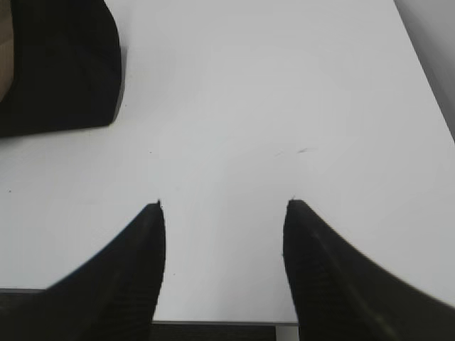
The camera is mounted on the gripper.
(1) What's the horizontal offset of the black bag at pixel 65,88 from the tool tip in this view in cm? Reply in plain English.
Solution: Roughly 15.8 cm left for the black bag at pixel 65,88.
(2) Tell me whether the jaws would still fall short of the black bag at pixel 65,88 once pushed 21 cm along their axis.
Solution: yes
